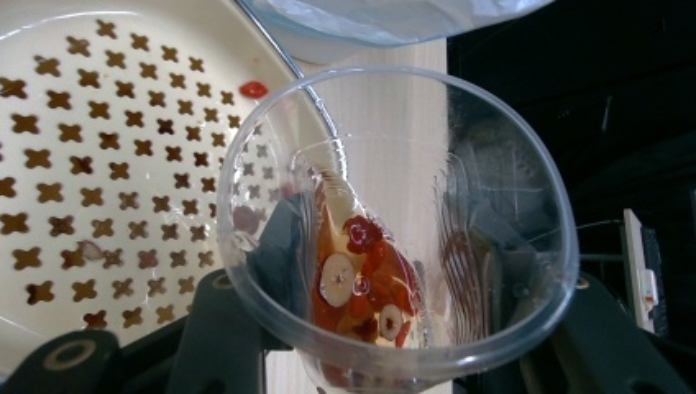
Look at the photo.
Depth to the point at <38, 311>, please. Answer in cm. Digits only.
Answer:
11.0
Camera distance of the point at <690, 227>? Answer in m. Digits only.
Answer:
1.379
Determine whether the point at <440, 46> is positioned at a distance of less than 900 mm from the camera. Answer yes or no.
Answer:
Yes
